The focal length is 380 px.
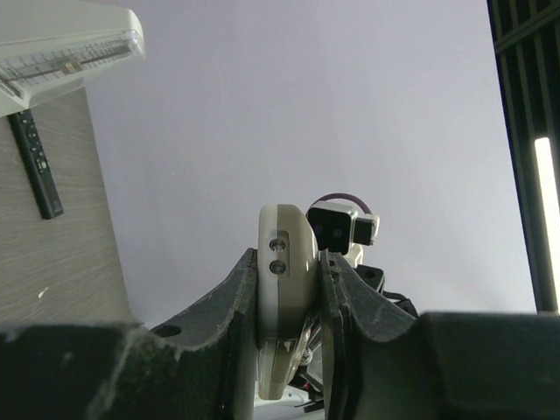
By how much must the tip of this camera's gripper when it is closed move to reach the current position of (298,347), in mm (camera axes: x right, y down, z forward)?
(1, 28, -22)

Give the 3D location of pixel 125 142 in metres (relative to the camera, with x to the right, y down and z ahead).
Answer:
(-0.321, -0.142, 0.807)

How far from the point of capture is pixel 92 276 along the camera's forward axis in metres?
0.639

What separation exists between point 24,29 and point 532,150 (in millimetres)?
2870

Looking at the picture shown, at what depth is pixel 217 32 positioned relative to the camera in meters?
0.823

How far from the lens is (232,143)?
0.827 metres

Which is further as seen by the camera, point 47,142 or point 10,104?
point 47,142

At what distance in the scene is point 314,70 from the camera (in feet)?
2.759

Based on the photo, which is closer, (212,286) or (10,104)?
(10,104)

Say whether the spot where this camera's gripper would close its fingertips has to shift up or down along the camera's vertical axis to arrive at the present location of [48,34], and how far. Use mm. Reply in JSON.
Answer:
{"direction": "up", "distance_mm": 181}

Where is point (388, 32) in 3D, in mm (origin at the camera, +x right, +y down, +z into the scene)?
(250, -409, 855)

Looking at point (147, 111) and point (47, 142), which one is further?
point (147, 111)

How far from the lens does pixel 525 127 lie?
249.9cm

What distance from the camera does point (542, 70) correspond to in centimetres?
221.0

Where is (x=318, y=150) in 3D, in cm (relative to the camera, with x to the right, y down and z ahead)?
(8.6, -13.2, 84.3)

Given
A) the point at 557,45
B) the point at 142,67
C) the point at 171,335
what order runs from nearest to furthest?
the point at 171,335, the point at 142,67, the point at 557,45

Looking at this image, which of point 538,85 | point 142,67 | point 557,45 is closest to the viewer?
point 142,67

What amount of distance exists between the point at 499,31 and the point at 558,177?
117.1 cm

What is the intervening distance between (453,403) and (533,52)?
3.091m

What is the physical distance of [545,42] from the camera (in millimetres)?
2238

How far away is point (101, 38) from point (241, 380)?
389 mm

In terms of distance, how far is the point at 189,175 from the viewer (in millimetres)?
819

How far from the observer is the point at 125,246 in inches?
31.75

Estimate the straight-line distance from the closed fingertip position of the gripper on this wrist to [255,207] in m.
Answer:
0.686

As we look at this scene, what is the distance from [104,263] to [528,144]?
278.1cm

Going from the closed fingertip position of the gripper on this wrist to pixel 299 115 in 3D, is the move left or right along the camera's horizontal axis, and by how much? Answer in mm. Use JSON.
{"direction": "right", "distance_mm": 39}

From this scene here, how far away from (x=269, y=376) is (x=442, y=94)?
892 mm
